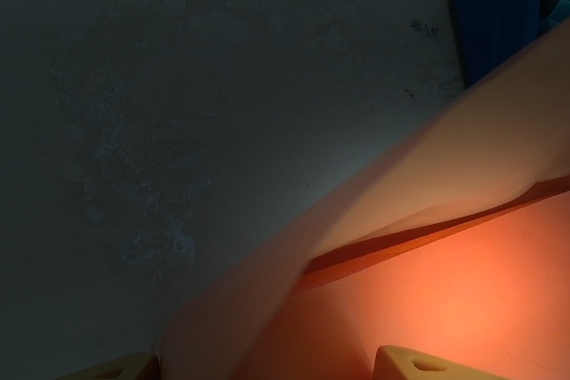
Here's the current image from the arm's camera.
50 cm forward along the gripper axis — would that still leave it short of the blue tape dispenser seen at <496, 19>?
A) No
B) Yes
A) No
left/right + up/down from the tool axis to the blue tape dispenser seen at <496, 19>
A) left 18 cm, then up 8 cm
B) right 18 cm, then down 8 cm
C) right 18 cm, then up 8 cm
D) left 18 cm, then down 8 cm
C) right 18 cm, then up 8 cm
